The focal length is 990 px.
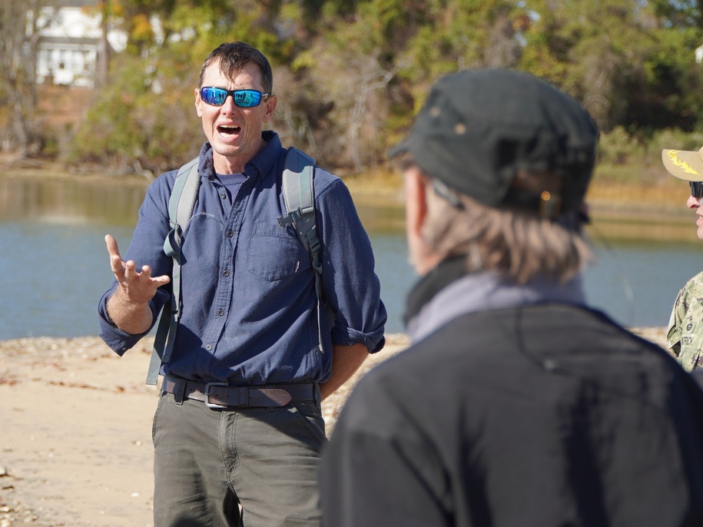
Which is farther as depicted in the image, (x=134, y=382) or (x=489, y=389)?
(x=134, y=382)

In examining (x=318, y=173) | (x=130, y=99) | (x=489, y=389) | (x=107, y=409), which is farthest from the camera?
(x=130, y=99)

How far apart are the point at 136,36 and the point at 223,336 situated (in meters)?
48.9

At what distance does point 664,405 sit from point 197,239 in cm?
223

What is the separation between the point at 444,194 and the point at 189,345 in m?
2.03

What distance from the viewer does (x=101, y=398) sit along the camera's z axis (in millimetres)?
8457

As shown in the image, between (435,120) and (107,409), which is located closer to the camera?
(435,120)

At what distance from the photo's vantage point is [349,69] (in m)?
44.9

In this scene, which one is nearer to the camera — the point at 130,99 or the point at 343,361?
the point at 343,361

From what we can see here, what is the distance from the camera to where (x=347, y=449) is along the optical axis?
1.47 m

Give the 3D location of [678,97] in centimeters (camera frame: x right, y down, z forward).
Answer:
(1442, -729, 4359)

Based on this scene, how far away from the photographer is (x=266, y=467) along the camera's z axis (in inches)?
133

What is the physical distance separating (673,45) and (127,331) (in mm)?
42805

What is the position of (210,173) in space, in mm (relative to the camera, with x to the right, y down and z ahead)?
(-505, -324, 3567)

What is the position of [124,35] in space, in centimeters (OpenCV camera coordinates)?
(-1300, -1302, 5684)

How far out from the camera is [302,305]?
3465mm

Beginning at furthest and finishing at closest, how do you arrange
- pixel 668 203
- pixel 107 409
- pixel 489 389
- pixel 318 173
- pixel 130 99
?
1. pixel 130 99
2. pixel 668 203
3. pixel 107 409
4. pixel 318 173
5. pixel 489 389

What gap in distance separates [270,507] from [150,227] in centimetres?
106

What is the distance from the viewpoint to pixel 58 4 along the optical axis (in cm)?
5361

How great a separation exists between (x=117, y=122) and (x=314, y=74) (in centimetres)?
939

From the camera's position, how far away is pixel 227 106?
11.9ft

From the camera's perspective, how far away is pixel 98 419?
779 cm

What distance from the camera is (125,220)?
27306 mm
